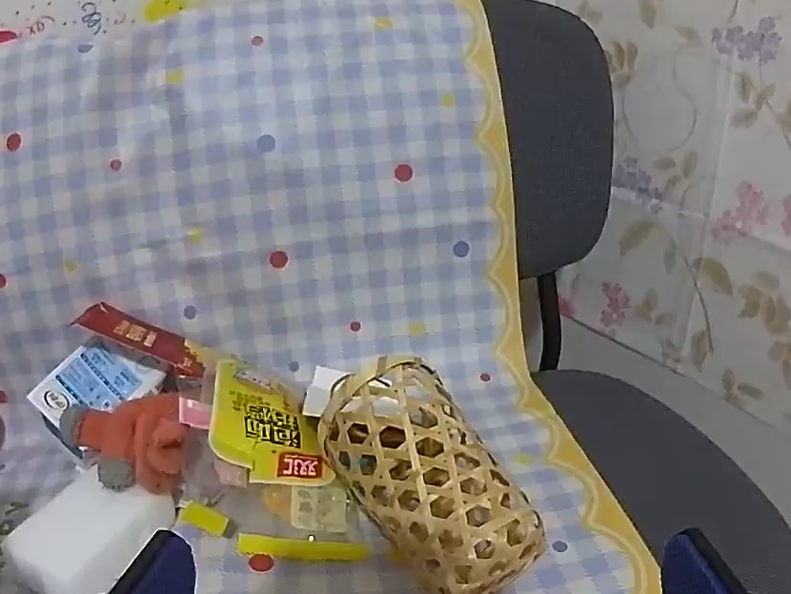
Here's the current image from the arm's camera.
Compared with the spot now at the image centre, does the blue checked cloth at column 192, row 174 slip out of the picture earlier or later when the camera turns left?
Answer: later
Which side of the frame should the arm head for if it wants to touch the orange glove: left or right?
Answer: left
